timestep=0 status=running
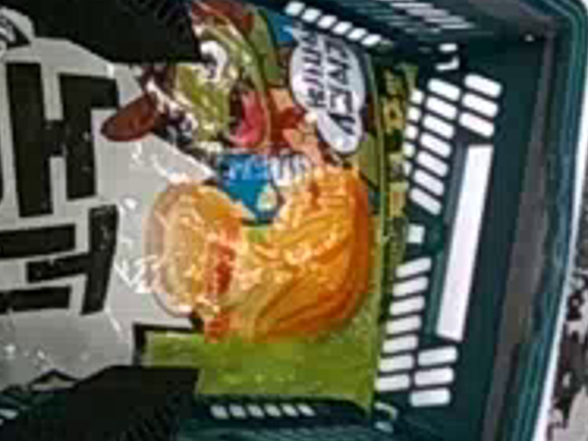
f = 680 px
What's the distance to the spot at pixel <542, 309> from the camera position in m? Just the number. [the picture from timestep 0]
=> 0.260
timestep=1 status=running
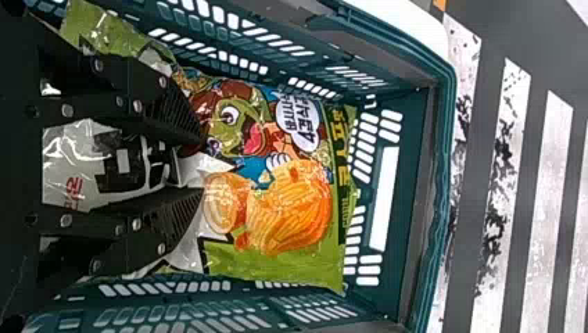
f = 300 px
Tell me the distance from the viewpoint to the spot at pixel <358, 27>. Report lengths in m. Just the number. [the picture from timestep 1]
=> 0.183
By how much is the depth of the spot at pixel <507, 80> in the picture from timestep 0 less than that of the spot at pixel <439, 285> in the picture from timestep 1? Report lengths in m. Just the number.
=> 1.468
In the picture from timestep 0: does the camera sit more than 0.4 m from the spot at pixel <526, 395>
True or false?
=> false
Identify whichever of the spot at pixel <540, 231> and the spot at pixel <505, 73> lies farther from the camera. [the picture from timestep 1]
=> spot at pixel <540, 231>
